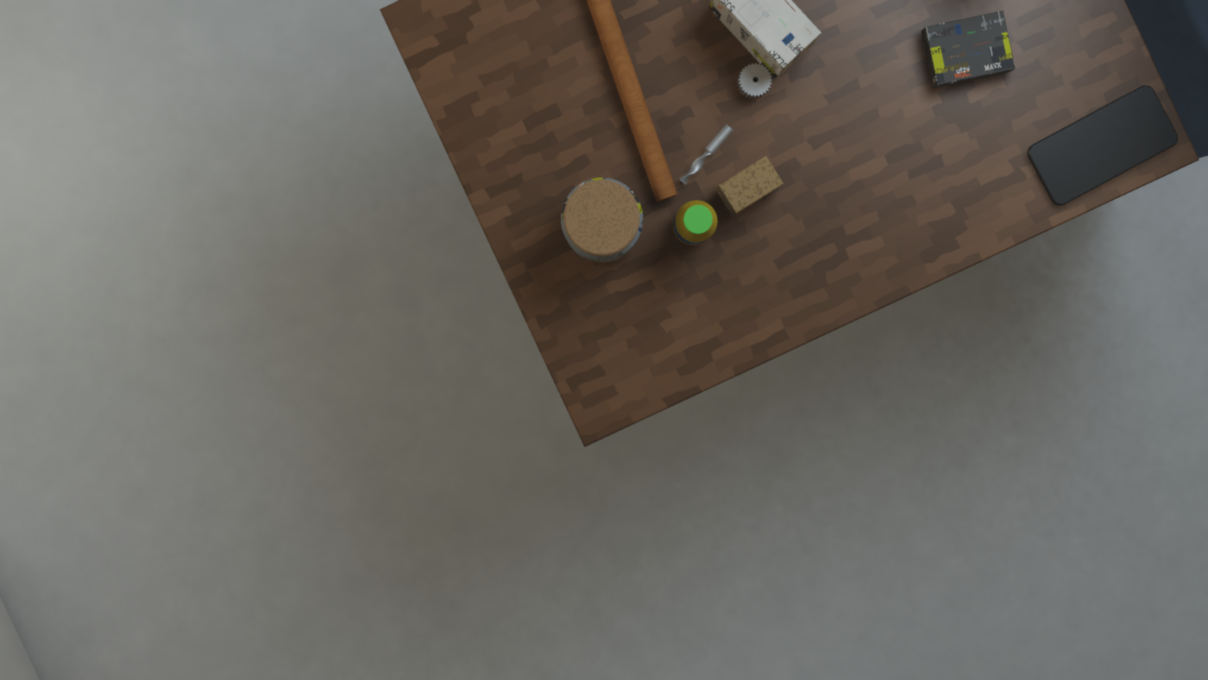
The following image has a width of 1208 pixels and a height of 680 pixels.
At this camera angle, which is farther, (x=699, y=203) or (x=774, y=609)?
(x=774, y=609)

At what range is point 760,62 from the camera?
6.046 ft

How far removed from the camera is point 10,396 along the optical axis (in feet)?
8.182

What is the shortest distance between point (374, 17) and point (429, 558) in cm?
81.7

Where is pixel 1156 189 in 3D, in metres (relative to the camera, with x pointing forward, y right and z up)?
(2.481, 0.828, 0.226)

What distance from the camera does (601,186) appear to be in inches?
68.69

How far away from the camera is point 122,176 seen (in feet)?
8.166

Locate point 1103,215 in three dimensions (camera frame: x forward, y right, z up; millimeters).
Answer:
(2482, 748, 187)

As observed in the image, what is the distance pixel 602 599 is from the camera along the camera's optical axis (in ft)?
8.180

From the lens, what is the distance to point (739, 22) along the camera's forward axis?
1.766m

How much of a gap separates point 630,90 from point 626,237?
0.186 meters

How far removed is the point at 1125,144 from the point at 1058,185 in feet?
0.287

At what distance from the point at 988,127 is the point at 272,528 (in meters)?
1.245

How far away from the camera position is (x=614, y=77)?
1.833 metres

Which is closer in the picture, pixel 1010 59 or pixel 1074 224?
pixel 1010 59

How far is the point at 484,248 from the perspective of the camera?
2.487 meters
